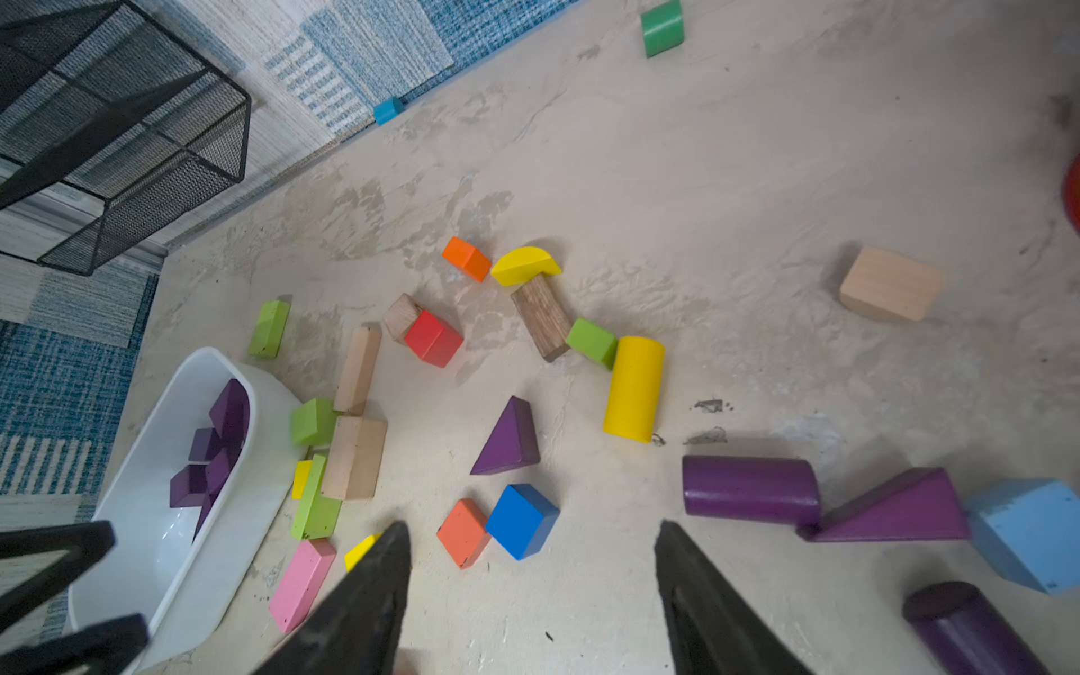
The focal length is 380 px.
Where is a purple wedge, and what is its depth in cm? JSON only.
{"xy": [509, 441], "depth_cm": 25.6}
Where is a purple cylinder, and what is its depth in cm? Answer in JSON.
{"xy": [751, 490], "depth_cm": 19.2}
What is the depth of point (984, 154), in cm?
21.4
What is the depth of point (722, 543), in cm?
21.5
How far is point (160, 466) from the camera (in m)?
0.390
